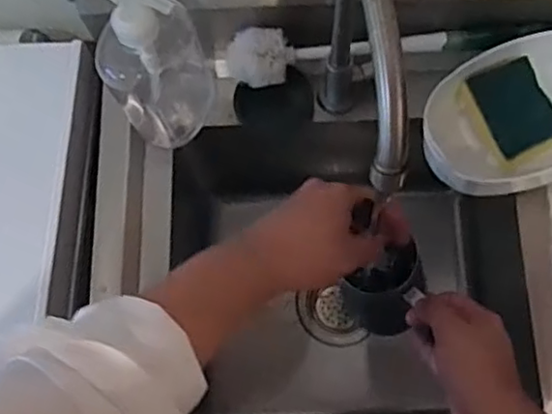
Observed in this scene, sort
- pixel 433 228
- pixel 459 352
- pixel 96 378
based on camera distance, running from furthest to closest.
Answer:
pixel 433 228 > pixel 459 352 > pixel 96 378

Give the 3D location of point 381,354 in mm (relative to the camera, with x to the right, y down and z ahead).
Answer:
(135, 189, 819)

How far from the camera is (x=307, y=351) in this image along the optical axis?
830mm

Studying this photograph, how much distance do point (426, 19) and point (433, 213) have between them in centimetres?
27.6

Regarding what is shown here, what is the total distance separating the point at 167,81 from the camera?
2.142ft

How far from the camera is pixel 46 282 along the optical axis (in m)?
0.600

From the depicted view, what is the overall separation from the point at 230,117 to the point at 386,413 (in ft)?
1.400

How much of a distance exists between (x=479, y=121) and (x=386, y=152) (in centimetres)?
31.9

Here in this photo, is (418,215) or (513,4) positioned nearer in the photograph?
(513,4)

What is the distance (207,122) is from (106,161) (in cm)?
11.0

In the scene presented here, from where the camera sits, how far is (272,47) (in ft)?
2.091

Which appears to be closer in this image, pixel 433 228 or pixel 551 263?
pixel 551 263

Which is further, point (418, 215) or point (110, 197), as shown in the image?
point (418, 215)

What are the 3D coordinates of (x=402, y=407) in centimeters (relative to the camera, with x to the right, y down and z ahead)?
(16.2, 25.6, 81.5)

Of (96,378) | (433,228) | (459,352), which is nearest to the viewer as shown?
(96,378)

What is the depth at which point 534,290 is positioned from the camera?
2.003 feet

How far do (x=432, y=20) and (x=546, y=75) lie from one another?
0.432 feet

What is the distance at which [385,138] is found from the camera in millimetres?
369

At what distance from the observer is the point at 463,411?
49.5 cm

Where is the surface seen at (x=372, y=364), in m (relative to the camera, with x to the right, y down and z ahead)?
(0.124, 0.201, 0.820)

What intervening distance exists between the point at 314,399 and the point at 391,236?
1.142 ft

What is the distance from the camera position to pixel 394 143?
1.207 feet

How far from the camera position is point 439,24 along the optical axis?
680mm
